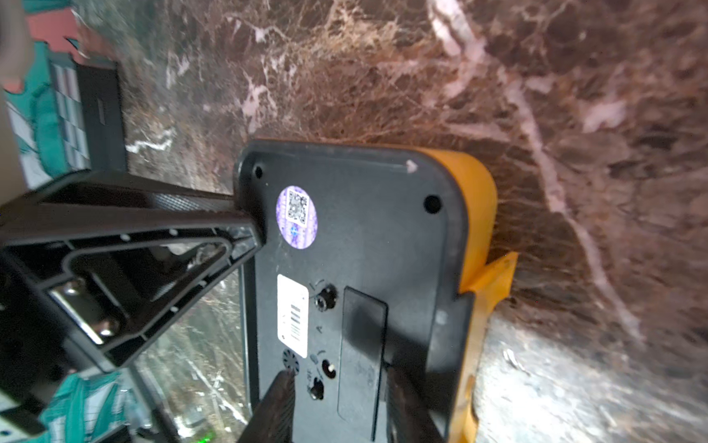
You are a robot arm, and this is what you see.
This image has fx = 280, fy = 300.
How far does the battery cover @ (363,345) lie from the point of view of this shot? Use cm. A rough figure will do. 10
Relative to the camera, is the point at (254,122) nearer than the point at (165,219)? (Y/N) N
How far back is the point at (140,136) relative to the point at (582,375), as seen by the camera? Use cm. A rough figure will do. 19
